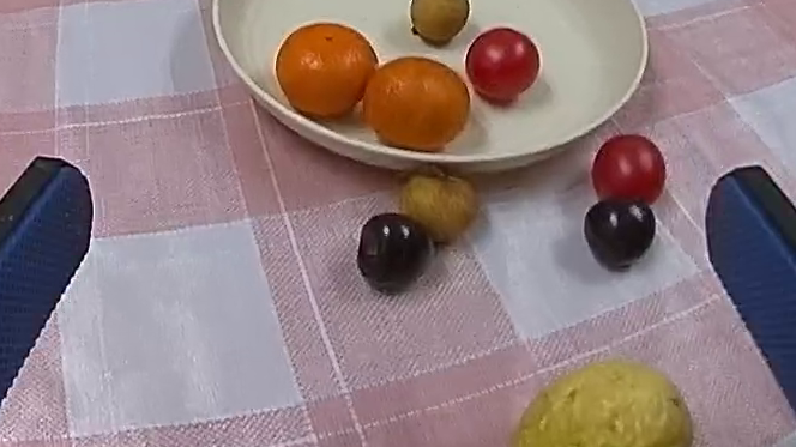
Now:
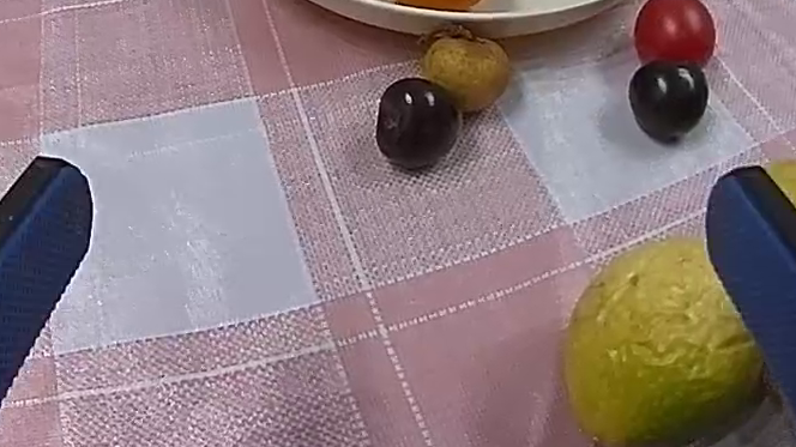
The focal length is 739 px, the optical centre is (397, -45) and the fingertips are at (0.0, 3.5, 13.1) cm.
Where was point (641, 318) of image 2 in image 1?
[576, 425]
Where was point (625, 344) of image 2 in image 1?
[561, 445]
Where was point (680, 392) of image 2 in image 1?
out of view
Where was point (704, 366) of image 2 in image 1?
out of view
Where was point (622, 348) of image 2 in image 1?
out of view
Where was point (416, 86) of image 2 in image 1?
[393, 220]
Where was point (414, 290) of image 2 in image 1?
[386, 394]
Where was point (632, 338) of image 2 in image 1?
[567, 440]
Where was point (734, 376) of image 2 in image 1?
out of view
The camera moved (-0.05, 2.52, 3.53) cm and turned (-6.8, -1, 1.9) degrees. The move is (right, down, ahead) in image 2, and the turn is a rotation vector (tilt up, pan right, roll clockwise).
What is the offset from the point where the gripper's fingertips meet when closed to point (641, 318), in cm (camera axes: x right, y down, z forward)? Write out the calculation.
In image 1: (576, 425)
Lens distortion: too large to triangulate
Estimated depth ≈ 15.3 cm
Right of the camera ≈ 5.8 cm
Down from the camera ≈ 8.6 cm
Offset = (right, down, depth) − fingertips = (5.8, 8.6, 15.3) − (0.0, 3.5, 13.1) = (5.8, 5.1, 2.2) cm
Between the fingers? no
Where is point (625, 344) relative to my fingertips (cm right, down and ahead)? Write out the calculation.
In image 1: (561, 445)
Lens distortion: too large to triangulate
Estimated depth ≈ 15.1 cm
Right of the camera ≈ 5.4 cm
Down from the camera ≈ 9.2 cm
Offset = (right, down, depth) − fingertips = (5.4, 9.2, 15.1) − (0.0, 3.5, 13.1) = (5.4, 5.7, 2.0) cm
Between the fingers? no
